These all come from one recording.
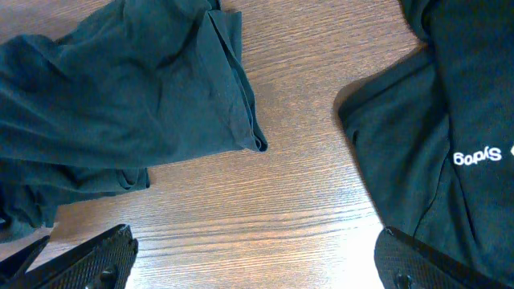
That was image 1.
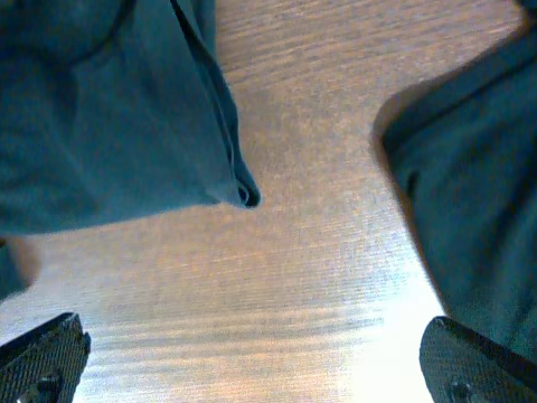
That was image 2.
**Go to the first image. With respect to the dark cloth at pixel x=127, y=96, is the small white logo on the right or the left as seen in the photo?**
Right

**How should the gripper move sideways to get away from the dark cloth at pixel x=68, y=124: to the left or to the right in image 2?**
Right

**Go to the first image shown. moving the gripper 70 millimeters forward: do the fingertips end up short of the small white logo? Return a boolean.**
True

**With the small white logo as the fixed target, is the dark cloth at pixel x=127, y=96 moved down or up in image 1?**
Down

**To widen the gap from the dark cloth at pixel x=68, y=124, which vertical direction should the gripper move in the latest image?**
Down

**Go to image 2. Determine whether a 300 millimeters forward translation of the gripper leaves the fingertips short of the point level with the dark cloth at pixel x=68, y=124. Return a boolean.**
False

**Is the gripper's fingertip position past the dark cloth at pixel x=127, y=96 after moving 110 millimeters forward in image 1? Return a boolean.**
False

